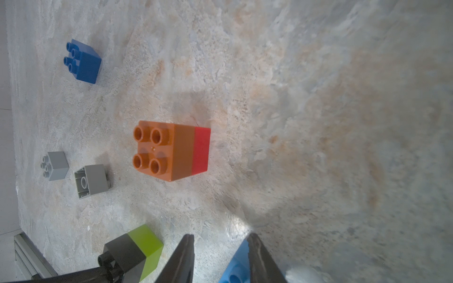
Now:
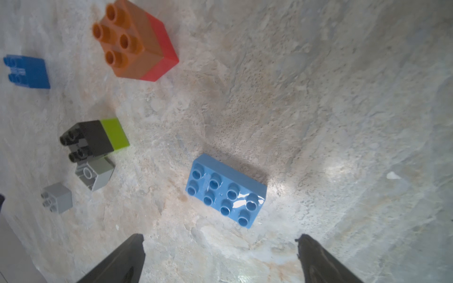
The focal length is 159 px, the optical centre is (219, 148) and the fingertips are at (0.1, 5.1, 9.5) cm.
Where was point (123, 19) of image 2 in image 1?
[168, 140]
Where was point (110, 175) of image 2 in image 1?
[104, 191]
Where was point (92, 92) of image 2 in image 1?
[124, 119]
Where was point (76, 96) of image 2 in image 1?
[111, 109]
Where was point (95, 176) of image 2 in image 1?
[88, 191]
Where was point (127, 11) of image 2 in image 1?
[173, 135]
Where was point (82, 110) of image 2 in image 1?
[109, 123]
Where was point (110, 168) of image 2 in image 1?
[105, 188]
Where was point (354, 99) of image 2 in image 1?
out of view
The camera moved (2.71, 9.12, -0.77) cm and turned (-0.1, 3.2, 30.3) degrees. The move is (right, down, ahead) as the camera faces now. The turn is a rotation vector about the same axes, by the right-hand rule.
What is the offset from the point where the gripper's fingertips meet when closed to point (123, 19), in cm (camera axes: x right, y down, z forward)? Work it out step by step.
Match in image 1: (168, 140)
Lens distortion: small
Corrected for the turn = (168, 140) rotated by (0.1, -3.2, -30.3) degrees = (161, 169)
Parallax in y = 169 − 19 = 150 px
Pixels from centre = 169 − 148 = 21 px
Depth = (focal length × move down − pixels from centre × move ahead) ÷ parallax = (159 × 9.12 − 21 × (-0.77)) ÷ 150 = (1450.08 − (-16.17)) ÷ 150 = 1466.25 ÷ 150 = 9.8 cm
Right of the camera ≈ -5.9 cm
Down from the camera ≈ -7.4 cm
From the fingertips = (right, down, depth) − fingertips = (-5.9, -7.4, 9.8) − (0.1, 5.1, 9.5) = (-6.0, -12.5, 0.3) cm
If I closed now, would that point be between the fingertips? no
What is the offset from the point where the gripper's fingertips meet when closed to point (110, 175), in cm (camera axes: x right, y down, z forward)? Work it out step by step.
Match in image 1: (104, 191)
Lens distortion: small
Corrected for the turn = (104, 191) rotated by (0.1, -3.2, -30.3) degrees = (130, 249)
Parallax in y = 249 − 175 = 74 px
Pixels from centre = 249 − 148 = 101 px
Depth = (focal length × move down − pixels from centre × move ahead) ÷ parallax = (159 × 9.12 − 101 × (-0.77)) ÷ 74 = (1450.08 − (-77.77)) ÷ 74 = 1527.85 ÷ 74 = 20.6 cm
Right of the camera ≈ -14.1 cm
Down from the camera ≈ 3.2 cm
From the fingertips = (right, down, depth) − fingertips = (-14.1, 3.2, 20.6) − (0.1, 5.1, 9.5) = (-14.2, -1.9, 11.1) cm
If I closed now, would that point be between the fingertips? no
